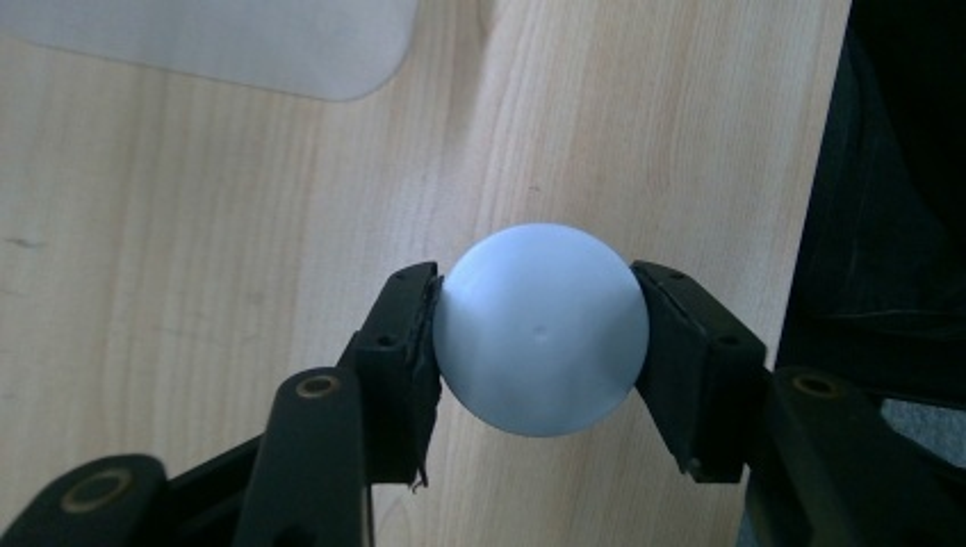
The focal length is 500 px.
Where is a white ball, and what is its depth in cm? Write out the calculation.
Location: (541, 308)
Edge pixels: (437, 304), (643, 355)
Apparent size = √((643 - 437)² + (355 - 304)²) = 212 px
Physical size ≈ 3.7 cm
Distance = focal length × physical size / apparent size = 500 × 3.7 / 212 = 8.7 cm
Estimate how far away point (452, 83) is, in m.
0.184
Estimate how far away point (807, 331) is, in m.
0.301
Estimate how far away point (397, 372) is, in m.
0.072
